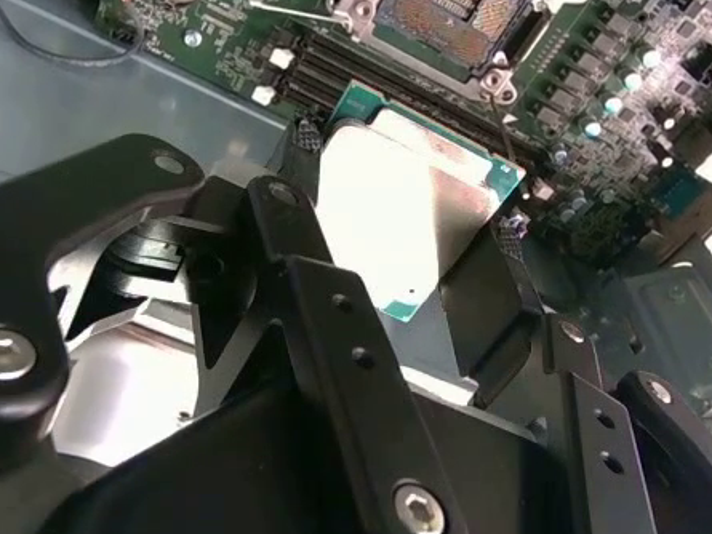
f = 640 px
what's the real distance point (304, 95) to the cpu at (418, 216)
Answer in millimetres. Around 175 mm, point to point.
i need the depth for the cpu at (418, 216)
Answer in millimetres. Looks like 151 mm.
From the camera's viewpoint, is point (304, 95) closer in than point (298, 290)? No
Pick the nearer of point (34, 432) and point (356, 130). Point (34, 432) sits closer.
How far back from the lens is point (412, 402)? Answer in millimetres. That's 79 mm.
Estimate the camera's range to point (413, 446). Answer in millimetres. Close to 73 mm.
